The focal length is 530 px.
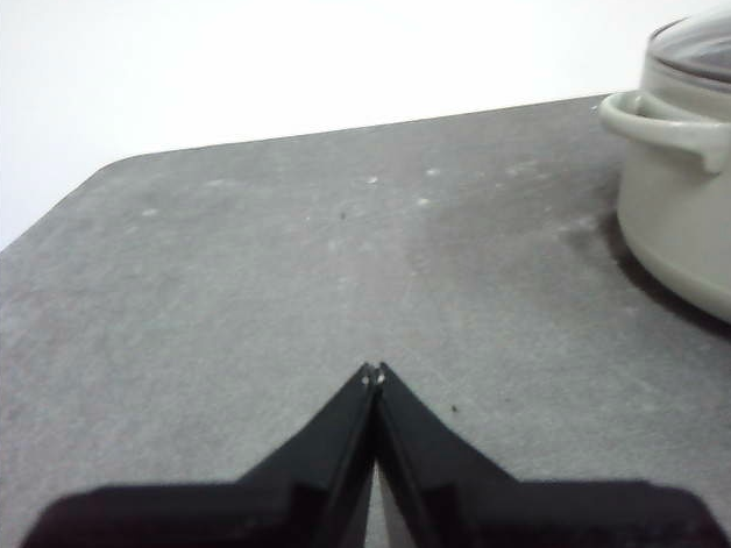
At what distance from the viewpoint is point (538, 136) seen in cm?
60.2

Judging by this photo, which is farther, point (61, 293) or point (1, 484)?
point (61, 293)

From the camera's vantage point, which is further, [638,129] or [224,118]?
[224,118]

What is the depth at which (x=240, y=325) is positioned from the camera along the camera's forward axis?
368 millimetres

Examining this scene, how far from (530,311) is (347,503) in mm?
271

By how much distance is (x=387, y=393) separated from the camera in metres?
0.110

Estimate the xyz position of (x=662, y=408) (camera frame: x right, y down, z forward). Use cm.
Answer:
(14.6, 6.6, 25.8)

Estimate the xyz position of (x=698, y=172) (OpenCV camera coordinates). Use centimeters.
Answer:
(16.6, -5.0, 26.1)

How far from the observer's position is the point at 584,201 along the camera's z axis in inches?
17.78

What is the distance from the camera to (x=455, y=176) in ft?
1.766

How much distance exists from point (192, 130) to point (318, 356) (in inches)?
20.71

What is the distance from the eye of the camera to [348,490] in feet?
0.292

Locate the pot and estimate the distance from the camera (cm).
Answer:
(692,193), 27.0 cm

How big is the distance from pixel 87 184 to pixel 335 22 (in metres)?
0.374

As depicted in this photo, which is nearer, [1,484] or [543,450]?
[543,450]

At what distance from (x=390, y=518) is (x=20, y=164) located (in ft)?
2.774

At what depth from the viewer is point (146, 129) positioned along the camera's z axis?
740 mm

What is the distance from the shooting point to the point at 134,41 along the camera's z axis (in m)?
0.680
